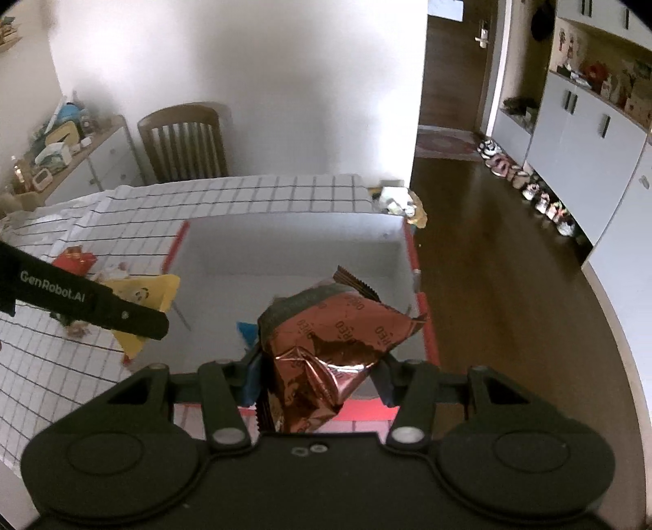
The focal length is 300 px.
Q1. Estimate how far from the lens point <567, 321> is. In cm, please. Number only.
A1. 113.7

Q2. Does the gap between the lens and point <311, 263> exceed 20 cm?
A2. yes

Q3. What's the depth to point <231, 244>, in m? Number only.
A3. 0.381

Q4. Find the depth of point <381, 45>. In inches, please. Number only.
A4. 32.4

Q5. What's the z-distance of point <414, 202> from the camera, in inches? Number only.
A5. 47.6

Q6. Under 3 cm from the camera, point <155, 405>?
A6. no

